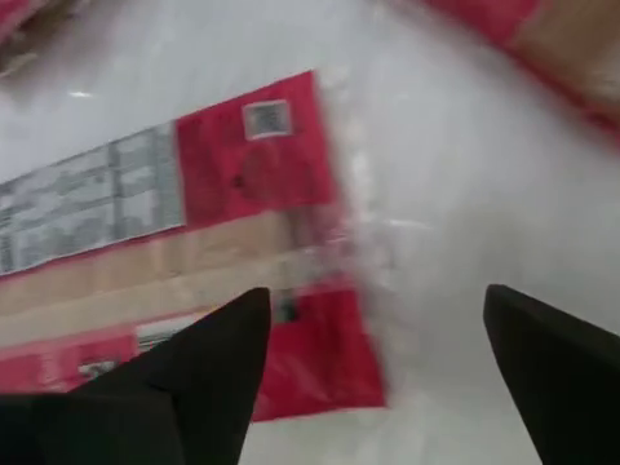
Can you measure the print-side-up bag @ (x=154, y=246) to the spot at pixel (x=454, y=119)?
Approximately 10.8 centimeters.
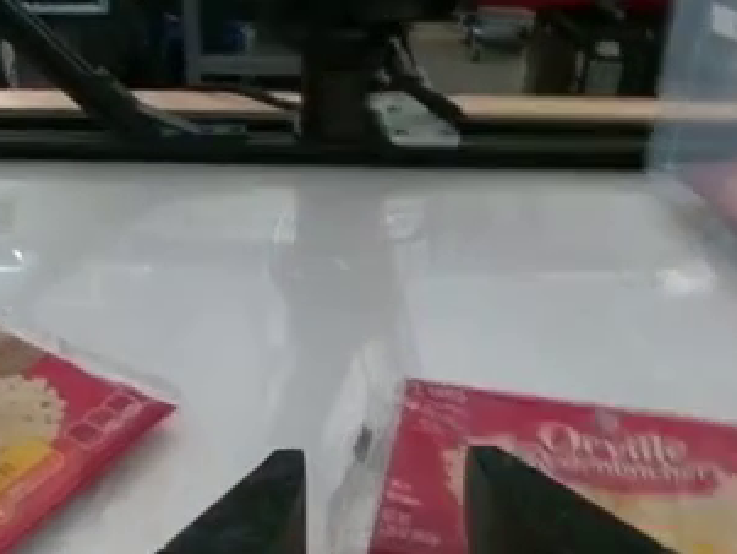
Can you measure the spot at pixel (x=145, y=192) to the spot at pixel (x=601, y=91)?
Approximately 253.9 centimeters.
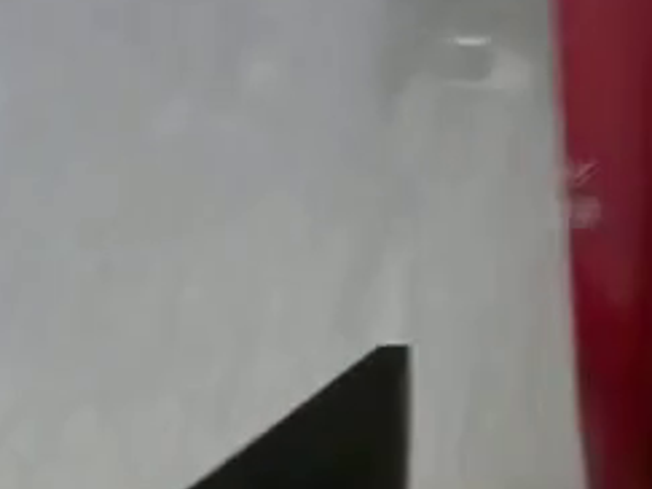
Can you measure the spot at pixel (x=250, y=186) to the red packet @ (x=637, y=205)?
Approximately 14.7 centimeters.
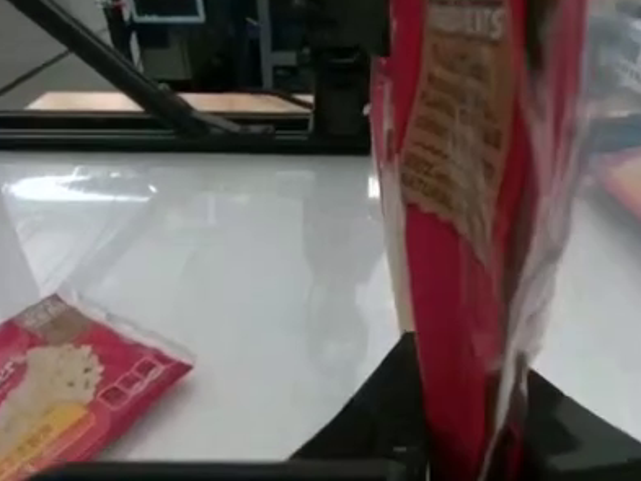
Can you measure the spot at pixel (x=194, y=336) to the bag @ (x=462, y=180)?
Approximately 26.3 centimeters.
